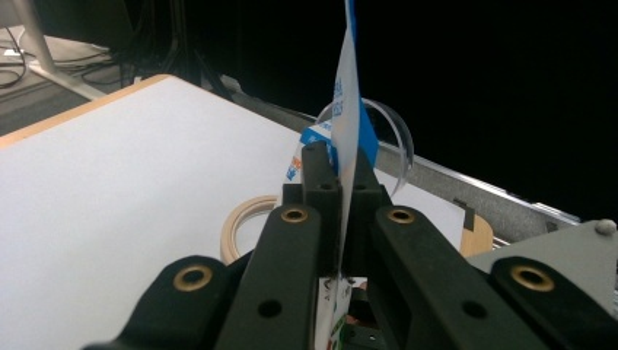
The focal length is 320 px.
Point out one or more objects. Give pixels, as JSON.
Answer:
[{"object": "pouch", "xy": [349, 124]}]

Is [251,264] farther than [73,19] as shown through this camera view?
No

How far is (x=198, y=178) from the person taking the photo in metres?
0.374

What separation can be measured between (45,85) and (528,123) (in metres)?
2.118

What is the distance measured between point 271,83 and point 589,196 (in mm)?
1342

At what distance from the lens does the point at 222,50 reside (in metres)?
1.446

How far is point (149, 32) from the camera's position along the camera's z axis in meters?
1.526

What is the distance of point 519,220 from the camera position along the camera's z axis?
4.569 ft

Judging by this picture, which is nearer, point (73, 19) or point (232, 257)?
point (232, 257)

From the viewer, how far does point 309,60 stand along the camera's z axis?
1.303 m

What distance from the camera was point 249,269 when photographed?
60 mm

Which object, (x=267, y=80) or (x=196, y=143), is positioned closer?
(x=196, y=143)

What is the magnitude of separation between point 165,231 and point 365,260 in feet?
0.914

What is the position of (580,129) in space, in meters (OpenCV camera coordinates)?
(0.898, -0.152, 1.036)

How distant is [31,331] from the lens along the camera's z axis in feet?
0.764

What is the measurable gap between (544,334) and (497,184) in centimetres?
142.8

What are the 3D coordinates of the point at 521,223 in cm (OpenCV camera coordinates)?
(93.1, 21.3, 137.8)

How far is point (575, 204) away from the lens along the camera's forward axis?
1.215m
